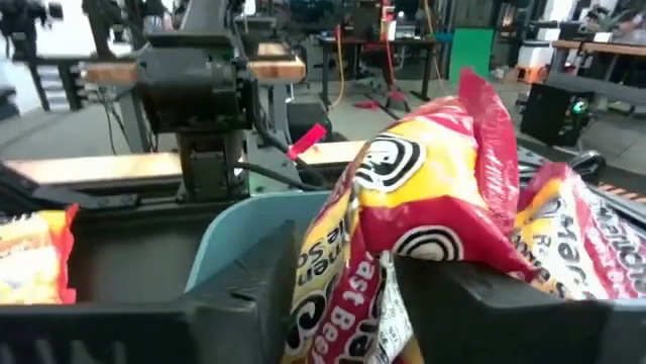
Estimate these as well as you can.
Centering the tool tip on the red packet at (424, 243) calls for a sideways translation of 13 millimeters right.
